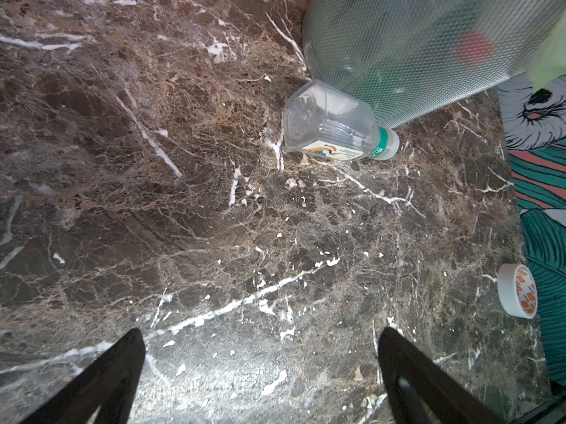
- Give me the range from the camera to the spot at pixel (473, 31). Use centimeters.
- 20.7 cm
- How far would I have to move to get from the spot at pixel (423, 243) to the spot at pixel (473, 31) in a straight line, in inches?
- 10.7 in
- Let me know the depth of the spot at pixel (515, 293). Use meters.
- 0.477 m
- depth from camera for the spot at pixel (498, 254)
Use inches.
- 20.3 in
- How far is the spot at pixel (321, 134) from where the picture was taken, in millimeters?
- 241 mm
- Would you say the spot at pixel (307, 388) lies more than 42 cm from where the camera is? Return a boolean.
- False
